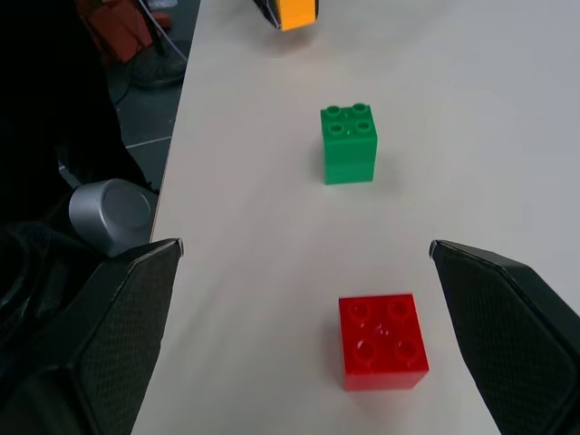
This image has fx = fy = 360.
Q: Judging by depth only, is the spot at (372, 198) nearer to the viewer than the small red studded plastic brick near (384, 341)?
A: no
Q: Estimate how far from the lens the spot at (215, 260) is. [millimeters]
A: 206 mm
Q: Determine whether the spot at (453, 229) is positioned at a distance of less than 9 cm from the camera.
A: no
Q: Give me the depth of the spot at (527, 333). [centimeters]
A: 6.3 cm
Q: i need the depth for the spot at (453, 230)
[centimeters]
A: 19.7 cm
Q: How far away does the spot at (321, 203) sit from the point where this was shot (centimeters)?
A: 22.2 cm
